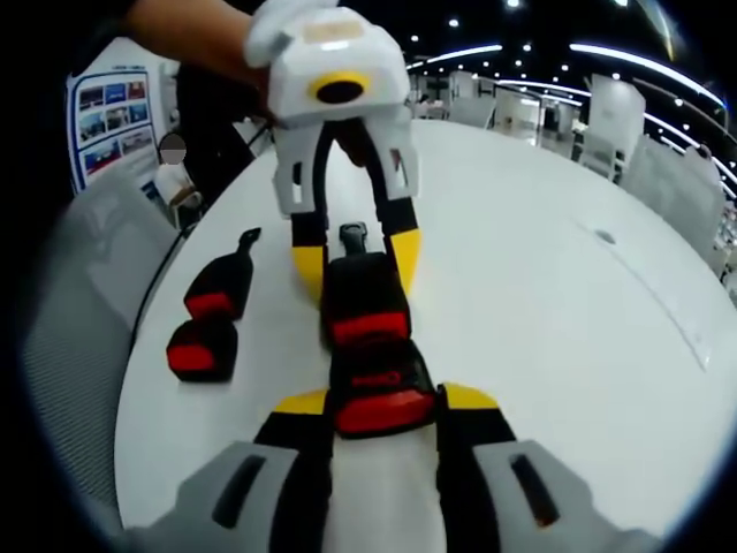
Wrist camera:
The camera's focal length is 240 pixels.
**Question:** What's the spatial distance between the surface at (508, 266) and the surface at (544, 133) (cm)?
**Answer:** 628.0cm

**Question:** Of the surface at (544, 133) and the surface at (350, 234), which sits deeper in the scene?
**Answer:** the surface at (544, 133)

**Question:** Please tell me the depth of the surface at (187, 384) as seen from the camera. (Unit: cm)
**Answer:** 12.6cm

